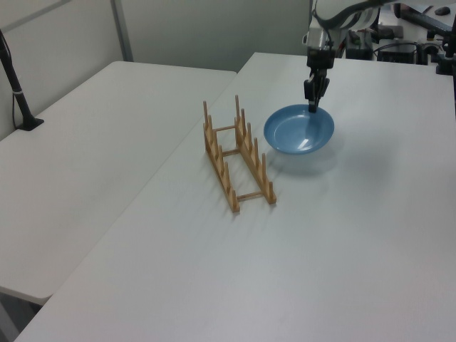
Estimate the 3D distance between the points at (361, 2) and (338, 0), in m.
0.056
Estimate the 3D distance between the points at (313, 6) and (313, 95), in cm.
24.0
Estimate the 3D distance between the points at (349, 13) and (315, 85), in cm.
24.8
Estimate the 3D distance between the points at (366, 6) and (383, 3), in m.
0.037
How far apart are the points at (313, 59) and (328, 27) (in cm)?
14.2
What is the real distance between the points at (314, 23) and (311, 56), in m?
0.089
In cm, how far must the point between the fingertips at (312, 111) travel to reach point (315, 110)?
1.1
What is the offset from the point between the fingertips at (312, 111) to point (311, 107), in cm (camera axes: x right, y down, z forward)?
-0.6, -1.0, -1.8
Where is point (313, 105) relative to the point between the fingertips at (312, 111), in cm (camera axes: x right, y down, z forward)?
-0.3, -1.3, -2.4
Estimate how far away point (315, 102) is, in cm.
126.1
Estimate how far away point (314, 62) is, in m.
1.206
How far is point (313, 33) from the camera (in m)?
1.184
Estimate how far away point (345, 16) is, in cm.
102.9
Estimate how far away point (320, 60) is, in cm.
119.9
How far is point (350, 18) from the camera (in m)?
1.045
